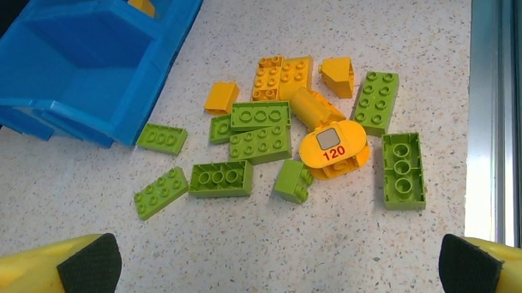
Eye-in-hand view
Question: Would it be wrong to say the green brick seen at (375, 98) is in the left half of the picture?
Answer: yes

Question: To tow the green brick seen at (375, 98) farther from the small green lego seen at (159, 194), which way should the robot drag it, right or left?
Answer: right

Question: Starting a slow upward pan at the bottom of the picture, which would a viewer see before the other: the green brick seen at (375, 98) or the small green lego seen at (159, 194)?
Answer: the small green lego

